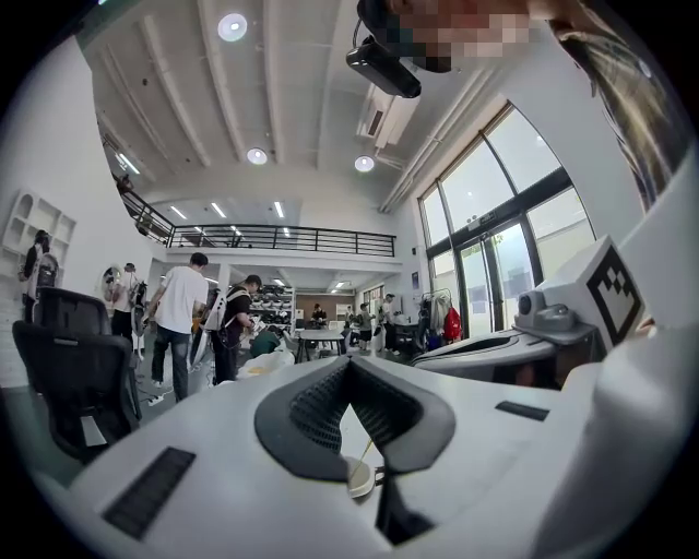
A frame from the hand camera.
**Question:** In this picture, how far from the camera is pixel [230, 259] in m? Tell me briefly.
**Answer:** Roughly 3.96 metres.

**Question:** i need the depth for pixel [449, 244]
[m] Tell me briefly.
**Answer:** 3.44 metres from the camera.

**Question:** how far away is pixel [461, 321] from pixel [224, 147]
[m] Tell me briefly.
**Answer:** Roughly 8.24 metres in a straight line.

